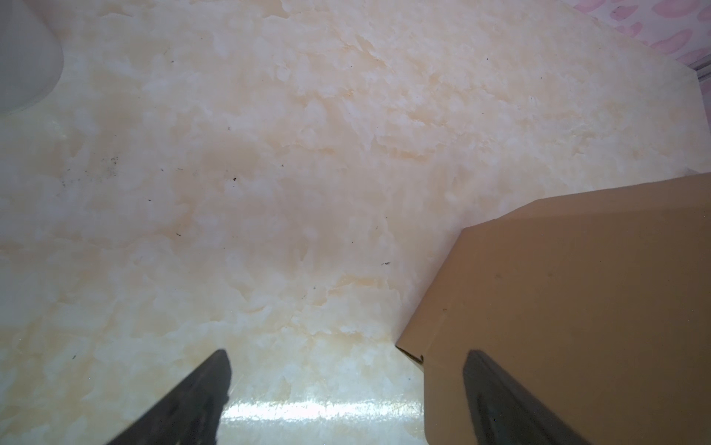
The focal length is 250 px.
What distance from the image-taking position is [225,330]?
8.41 inches

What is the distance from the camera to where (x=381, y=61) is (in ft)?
1.014

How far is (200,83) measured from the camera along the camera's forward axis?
24.5 cm

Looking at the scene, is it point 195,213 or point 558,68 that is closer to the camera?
point 195,213

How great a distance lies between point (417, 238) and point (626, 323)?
17.4 cm

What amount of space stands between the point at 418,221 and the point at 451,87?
7.26 inches

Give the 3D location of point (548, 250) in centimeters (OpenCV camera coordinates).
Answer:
(13.9, 1.8, 17.1)

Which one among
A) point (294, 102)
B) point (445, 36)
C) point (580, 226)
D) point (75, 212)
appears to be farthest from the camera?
point (445, 36)

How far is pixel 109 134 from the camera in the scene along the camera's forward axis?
21.6 cm

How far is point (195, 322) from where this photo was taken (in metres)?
0.209

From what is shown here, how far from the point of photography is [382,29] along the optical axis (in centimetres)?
31.9

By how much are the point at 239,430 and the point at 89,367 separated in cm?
12.1

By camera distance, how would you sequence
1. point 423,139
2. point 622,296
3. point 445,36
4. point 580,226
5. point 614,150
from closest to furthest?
point 622,296 → point 580,226 → point 423,139 → point 445,36 → point 614,150

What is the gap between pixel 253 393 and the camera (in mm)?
211

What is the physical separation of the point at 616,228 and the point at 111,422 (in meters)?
0.357

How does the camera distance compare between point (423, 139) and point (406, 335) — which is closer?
point (406, 335)

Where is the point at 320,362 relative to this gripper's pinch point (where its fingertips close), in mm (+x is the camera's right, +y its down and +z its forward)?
(-23, 70, 135)

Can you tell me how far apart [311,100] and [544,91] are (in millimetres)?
367

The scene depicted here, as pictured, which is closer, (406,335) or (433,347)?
(433,347)

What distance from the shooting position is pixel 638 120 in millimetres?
436

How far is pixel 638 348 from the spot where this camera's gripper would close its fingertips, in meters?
0.125

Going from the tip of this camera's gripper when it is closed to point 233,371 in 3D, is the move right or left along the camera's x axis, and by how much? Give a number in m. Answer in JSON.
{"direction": "left", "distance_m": 0.094}

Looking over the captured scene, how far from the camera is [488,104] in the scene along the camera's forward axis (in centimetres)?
34.6

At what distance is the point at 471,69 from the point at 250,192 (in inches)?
13.27

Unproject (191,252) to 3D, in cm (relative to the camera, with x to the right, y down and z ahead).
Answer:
(-13.5, 2.5, 21.7)

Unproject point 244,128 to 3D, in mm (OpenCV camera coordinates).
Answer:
(-102, -87, 249)

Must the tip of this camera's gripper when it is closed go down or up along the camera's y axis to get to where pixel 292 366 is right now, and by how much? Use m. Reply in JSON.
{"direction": "down", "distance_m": 0.069}
